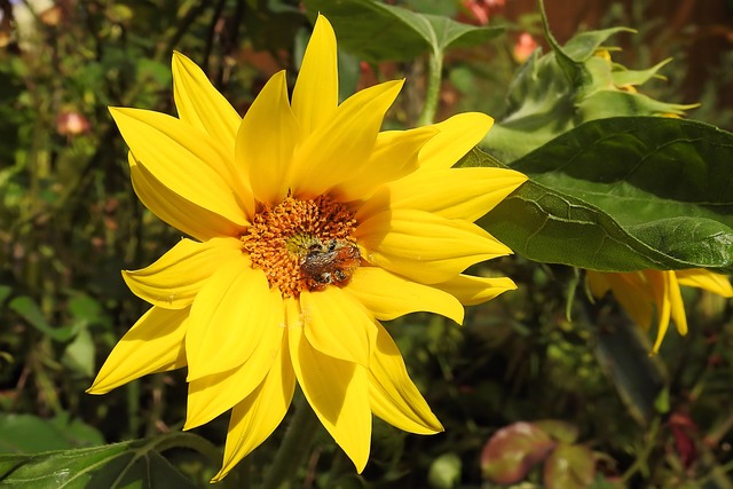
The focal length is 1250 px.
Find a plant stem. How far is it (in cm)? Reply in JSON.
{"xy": [432, 88], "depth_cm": 32.1}
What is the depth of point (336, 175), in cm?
27.5
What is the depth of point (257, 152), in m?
0.261
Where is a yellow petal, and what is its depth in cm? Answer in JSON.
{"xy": [332, 391], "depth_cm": 26.1}
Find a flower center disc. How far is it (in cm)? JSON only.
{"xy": [304, 244], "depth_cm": 29.3}
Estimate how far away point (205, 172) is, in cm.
25.8
